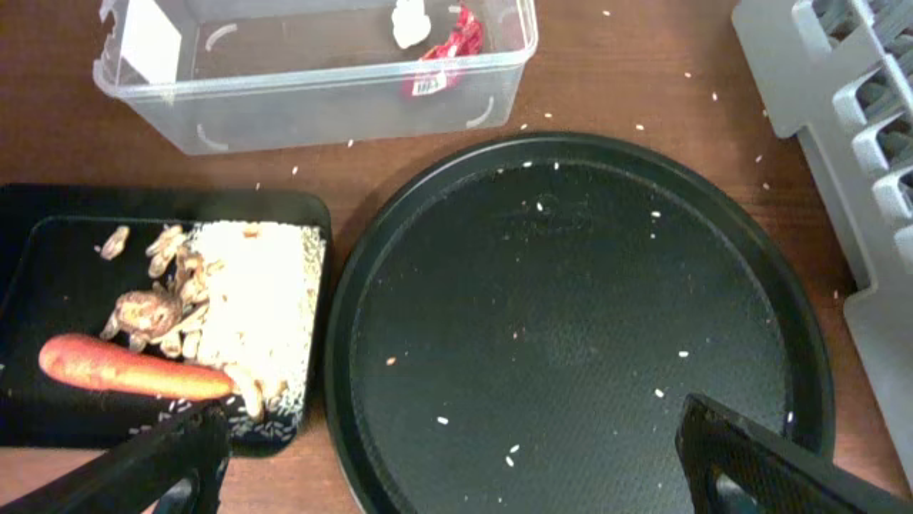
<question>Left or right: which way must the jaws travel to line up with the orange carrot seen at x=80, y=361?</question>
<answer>left</answer>
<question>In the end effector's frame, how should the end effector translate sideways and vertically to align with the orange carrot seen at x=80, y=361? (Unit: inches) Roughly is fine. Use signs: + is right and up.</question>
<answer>-10, -5</answer>
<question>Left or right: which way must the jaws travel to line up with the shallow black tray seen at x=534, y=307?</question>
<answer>right</answer>
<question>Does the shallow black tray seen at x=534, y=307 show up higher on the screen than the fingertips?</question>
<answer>yes</answer>
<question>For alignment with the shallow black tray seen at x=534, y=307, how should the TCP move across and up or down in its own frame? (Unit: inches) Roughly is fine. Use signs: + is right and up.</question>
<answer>2, -5</answer>
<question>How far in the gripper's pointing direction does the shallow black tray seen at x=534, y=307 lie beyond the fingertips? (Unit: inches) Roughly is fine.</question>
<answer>9</answer>
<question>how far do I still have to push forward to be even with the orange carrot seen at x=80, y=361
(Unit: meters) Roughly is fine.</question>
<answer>0.18</answer>
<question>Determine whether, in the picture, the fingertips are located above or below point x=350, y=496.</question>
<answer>above</answer>
